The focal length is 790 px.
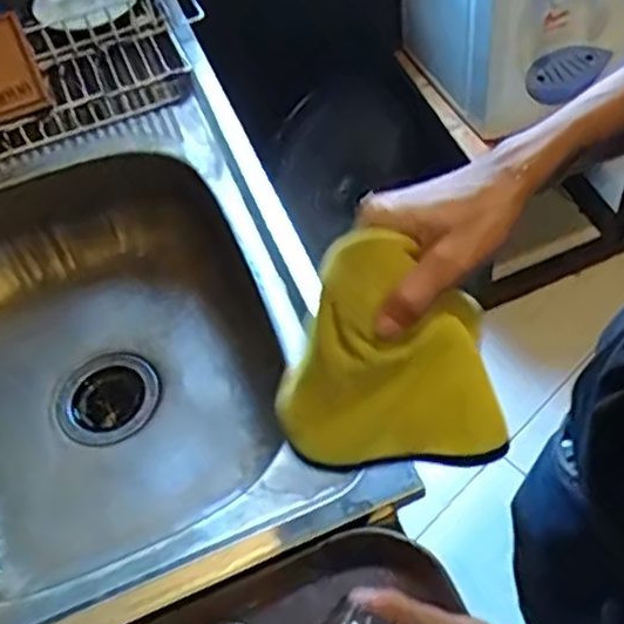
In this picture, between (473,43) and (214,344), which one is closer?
(214,344)

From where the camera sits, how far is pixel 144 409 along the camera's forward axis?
0.897 meters

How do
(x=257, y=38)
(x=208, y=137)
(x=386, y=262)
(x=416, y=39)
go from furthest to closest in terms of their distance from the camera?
(x=416, y=39), (x=257, y=38), (x=208, y=137), (x=386, y=262)

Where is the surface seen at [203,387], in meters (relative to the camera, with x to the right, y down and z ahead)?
(-0.120, 0.084, 0.912)

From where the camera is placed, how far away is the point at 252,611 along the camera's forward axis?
638 mm

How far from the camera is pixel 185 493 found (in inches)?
33.22

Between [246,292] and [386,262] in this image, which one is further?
[246,292]

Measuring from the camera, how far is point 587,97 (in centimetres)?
43.7

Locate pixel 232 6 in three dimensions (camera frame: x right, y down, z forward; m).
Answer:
(-0.110, -0.428, 1.106)

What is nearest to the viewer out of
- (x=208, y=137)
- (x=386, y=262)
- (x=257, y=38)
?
(x=386, y=262)

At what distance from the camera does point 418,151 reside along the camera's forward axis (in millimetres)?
1528

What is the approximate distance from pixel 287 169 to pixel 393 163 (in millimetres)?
261

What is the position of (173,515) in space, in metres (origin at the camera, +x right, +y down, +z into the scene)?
(-0.138, 0.203, 0.826)

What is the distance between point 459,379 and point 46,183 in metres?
0.652

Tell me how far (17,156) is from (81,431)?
1.064 feet

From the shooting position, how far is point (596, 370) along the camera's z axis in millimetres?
539

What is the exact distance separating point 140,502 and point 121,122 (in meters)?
0.440

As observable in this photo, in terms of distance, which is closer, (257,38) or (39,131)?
(39,131)

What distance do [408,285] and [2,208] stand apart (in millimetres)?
668

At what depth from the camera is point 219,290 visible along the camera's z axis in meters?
0.987

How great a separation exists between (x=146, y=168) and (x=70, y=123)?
0.113m

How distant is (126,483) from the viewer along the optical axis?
85.5 cm

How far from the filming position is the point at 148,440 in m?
0.879
